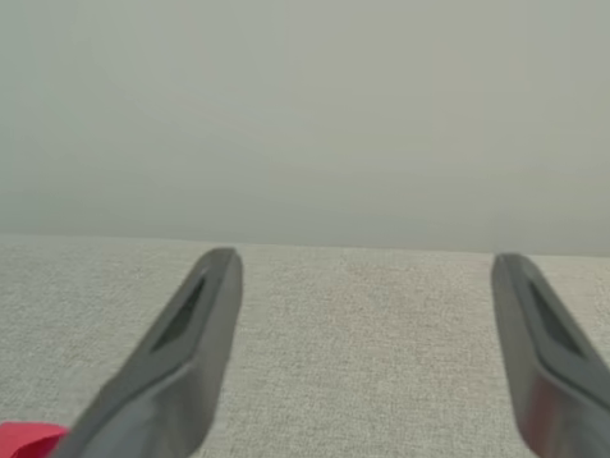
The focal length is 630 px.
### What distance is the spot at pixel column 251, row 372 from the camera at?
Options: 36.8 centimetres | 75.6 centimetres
36.8 centimetres

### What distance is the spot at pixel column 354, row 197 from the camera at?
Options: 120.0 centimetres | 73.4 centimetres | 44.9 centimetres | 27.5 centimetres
73.4 centimetres

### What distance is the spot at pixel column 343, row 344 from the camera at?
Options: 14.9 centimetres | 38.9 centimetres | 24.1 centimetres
38.9 centimetres

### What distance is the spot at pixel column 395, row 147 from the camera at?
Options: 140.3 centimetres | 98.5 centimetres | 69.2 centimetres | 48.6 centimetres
69.2 centimetres

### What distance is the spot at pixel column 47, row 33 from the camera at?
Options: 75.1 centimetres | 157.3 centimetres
75.1 centimetres

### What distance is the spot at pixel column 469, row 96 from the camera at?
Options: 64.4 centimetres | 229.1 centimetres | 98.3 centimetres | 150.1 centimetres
64.4 centimetres

